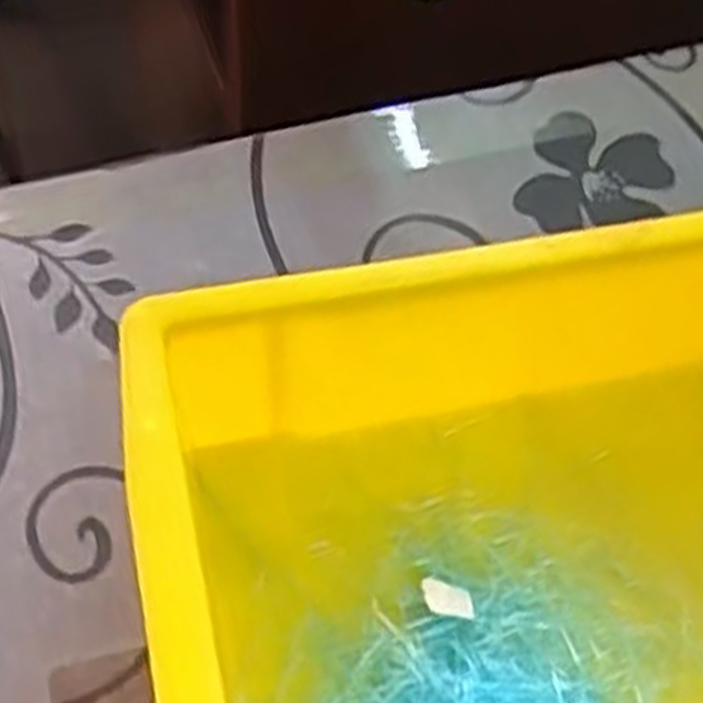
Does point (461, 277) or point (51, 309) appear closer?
point (461, 277)

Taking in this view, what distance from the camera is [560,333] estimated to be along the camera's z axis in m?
0.356

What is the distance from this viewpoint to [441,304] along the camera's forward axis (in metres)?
0.329

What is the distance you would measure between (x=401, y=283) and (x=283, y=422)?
0.066 m

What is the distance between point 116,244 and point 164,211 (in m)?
0.021

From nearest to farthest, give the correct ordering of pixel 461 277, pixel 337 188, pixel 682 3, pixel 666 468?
pixel 461 277 → pixel 666 468 → pixel 337 188 → pixel 682 3

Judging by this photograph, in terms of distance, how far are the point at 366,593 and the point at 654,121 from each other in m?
0.236

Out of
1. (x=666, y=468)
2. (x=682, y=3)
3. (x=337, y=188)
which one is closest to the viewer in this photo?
(x=666, y=468)

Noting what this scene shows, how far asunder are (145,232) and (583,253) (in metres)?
0.169

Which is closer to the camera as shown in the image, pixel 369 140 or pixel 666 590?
pixel 666 590

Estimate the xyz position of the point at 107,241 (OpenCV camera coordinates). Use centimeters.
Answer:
(-8.9, -4.0, 41.7)

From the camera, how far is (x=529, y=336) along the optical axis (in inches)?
13.89

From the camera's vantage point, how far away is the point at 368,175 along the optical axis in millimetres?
436

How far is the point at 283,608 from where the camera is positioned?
338 millimetres

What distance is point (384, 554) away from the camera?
1.127ft

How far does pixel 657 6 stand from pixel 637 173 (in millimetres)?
166

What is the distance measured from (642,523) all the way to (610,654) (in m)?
0.045

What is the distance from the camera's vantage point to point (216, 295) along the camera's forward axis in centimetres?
31.1

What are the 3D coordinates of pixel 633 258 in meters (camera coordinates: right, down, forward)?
(0.085, -0.028, 0.336)

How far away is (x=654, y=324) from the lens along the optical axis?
363mm

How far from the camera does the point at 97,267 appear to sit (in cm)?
41.2

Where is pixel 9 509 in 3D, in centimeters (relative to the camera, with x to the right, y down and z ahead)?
(-10.5, 4.9, 35.8)
